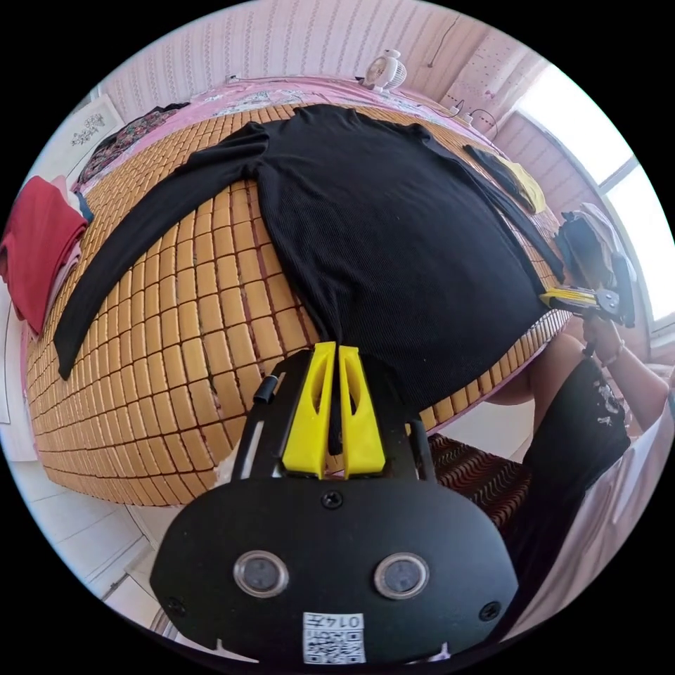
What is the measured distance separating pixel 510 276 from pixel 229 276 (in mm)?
465

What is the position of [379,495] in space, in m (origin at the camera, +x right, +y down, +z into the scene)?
(0.011, 0.043, 0.046)

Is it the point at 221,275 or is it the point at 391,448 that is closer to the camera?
the point at 391,448

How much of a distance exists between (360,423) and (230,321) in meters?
0.183

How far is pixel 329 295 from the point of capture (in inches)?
8.31

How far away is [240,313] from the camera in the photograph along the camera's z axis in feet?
0.651

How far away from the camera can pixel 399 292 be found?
227mm

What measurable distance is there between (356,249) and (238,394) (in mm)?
216

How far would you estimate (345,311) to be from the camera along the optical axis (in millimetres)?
212

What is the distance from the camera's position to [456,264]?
0.840ft

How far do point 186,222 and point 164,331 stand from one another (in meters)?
0.165

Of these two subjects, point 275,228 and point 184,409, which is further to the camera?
point 275,228

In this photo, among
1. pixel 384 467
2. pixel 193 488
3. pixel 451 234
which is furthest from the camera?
pixel 451 234

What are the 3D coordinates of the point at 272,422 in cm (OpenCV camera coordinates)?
(-2.7, 3.1, 7.2)

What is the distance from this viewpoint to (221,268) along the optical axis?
20.2 centimetres

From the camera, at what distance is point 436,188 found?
0.300 meters

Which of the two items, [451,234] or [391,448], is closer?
[391,448]

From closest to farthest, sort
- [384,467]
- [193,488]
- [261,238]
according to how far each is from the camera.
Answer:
[384,467] → [193,488] → [261,238]

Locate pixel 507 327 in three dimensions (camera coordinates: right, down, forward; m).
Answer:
(0.273, -0.028, 0.252)

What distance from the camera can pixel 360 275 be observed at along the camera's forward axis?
22.3cm

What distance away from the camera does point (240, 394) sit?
182 mm

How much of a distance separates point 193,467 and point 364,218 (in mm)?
377

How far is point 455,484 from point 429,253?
1.755ft
